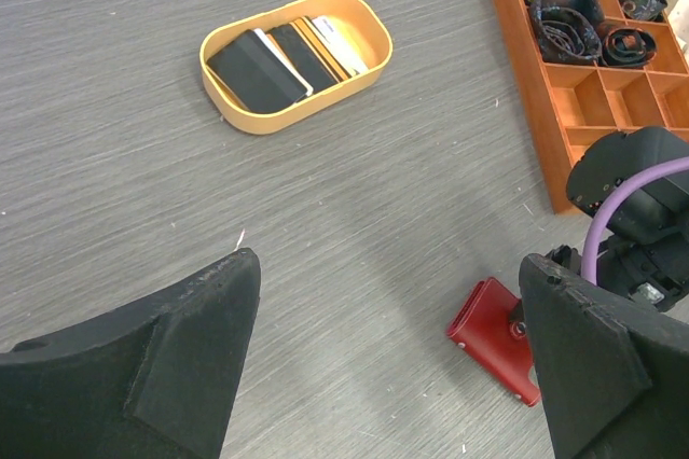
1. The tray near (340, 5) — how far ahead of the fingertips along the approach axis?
Looks like 40.2 centimetres.
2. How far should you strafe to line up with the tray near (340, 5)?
For the tray near (340, 5): 5.7 centimetres left.
